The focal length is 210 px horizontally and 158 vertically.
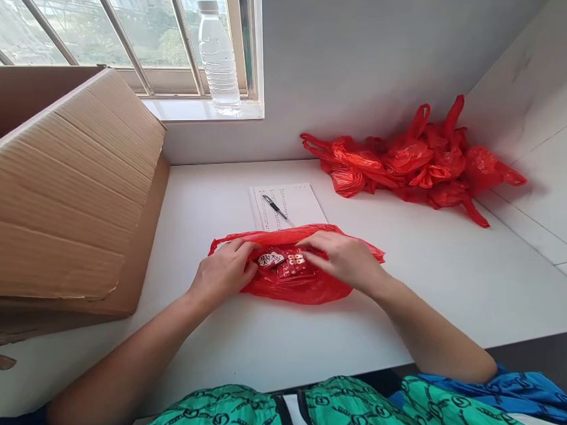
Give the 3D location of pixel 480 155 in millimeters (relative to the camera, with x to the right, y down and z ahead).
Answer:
(430, -166, 452)

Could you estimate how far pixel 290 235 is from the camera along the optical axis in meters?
0.402

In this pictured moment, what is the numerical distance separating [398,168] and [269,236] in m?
0.360

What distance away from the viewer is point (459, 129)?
0.532m

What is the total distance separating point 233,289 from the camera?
31.0 cm

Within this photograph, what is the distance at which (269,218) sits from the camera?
18.29 inches

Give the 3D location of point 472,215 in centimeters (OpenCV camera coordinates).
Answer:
(45.9, 0.8, 51.5)

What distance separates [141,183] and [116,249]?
0.134 m

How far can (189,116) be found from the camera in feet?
1.959

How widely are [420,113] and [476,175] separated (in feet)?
0.731

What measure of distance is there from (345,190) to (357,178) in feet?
0.146

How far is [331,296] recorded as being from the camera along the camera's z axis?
0.341m

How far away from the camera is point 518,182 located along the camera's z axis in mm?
428

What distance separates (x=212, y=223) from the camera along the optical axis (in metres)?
0.638

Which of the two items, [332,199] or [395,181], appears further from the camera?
[332,199]

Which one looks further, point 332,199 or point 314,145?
point 332,199

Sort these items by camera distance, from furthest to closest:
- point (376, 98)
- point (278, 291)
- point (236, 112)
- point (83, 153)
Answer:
point (376, 98) → point (236, 112) → point (278, 291) → point (83, 153)

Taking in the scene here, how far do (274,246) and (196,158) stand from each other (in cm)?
46.7

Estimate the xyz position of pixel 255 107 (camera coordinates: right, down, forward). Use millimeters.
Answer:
(-71, -356, 524)

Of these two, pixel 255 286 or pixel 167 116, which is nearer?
pixel 255 286

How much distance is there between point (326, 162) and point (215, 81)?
35.4 cm

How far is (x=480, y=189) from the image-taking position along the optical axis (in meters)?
0.485

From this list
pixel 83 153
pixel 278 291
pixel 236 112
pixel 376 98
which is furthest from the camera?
pixel 376 98
